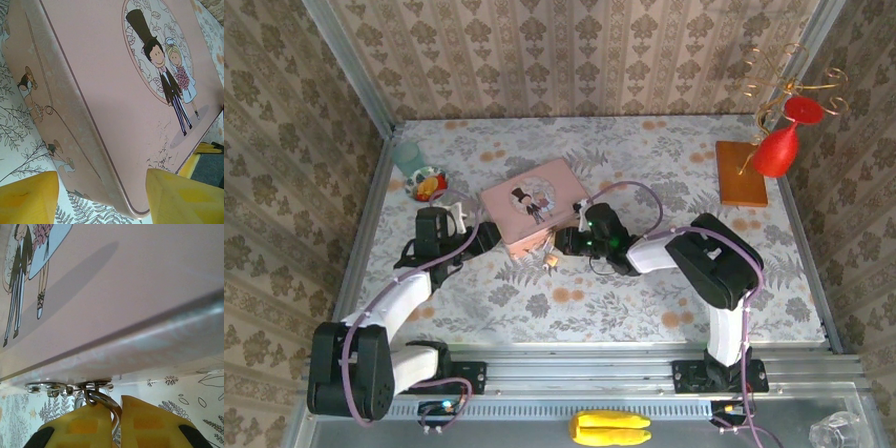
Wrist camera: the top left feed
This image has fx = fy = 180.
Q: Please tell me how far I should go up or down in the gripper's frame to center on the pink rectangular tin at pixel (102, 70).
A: In the wrist camera image, the vertical offset of the pink rectangular tin at pixel (102, 70) from the gripper's pointing line is 4.4 cm up.
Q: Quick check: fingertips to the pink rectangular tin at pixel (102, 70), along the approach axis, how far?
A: Depth-wise, along the approach, the pink rectangular tin at pixel (102, 70) lies in front of the fingers by 5.2 cm.
